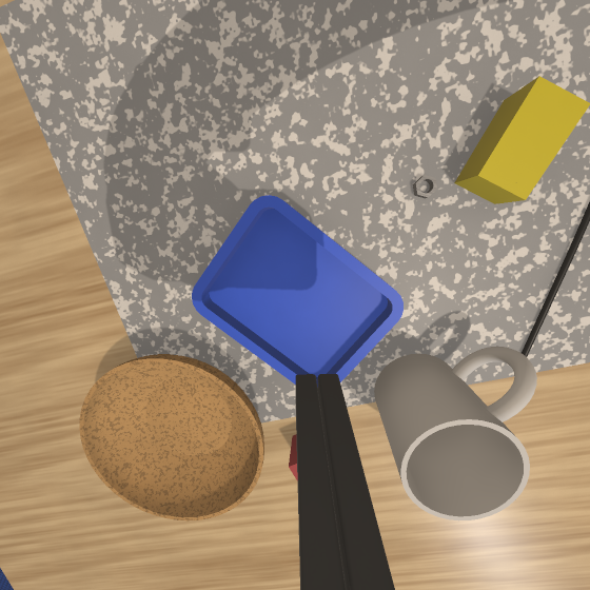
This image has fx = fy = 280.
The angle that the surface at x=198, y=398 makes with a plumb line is 90°.
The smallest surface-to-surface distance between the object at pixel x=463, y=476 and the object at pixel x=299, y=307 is 2.7 cm.
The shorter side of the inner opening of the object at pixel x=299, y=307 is 8.5 cm.
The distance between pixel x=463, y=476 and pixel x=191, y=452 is 21.7 cm.
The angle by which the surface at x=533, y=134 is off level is 0°.
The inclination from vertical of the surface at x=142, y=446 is 62°.
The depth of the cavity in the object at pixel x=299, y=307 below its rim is 1.5 cm.
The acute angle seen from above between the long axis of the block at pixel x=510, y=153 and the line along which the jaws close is 64°.
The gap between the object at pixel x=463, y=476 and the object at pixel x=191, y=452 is 8.9 cm.
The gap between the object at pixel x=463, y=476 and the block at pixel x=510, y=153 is 8.9 cm.
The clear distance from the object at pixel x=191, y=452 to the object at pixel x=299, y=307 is 2.5 cm.
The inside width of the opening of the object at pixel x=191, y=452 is 13.9 cm.
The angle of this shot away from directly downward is 14°.
